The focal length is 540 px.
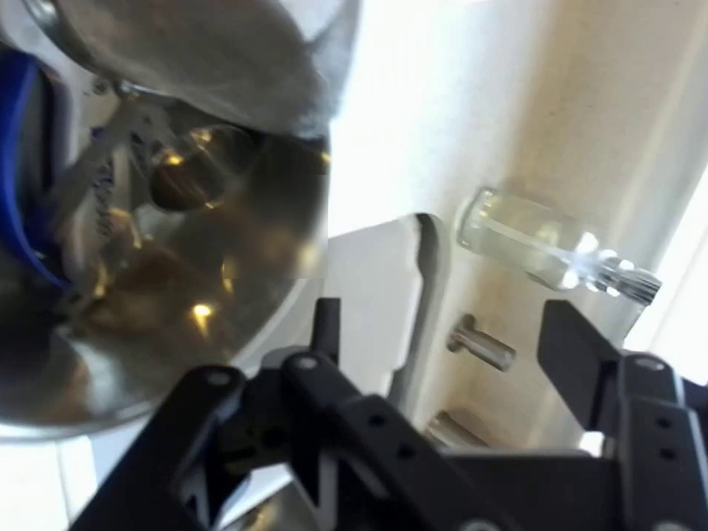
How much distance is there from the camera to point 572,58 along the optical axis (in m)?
0.57

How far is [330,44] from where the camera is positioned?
14.3 cm

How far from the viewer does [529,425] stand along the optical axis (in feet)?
2.35

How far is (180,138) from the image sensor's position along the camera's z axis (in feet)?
0.87

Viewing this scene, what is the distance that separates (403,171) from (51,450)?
0.32m

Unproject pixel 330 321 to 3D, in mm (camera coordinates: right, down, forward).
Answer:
(-6, 15, 148)

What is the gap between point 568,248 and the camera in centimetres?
51.4

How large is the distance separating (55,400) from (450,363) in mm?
563

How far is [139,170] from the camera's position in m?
0.26

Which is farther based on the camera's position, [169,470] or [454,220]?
[454,220]

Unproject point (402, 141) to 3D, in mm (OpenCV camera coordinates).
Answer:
(38, -99, 434)

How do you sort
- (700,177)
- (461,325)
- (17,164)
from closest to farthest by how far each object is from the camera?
(17,164) < (700,177) < (461,325)

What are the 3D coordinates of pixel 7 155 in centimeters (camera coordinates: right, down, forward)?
(-14.0, -4.4, 21.6)

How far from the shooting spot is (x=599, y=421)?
13.3 cm

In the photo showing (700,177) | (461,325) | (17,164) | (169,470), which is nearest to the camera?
(169,470)

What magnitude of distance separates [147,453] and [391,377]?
0.57 meters

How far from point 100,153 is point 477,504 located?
0.758ft

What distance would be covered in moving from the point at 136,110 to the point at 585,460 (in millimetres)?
234

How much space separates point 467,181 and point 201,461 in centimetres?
48.4

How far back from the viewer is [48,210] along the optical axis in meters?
0.24

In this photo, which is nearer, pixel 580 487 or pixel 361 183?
pixel 580 487

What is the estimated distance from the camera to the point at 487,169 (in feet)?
1.83

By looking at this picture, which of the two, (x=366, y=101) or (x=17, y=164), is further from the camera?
(x=366, y=101)
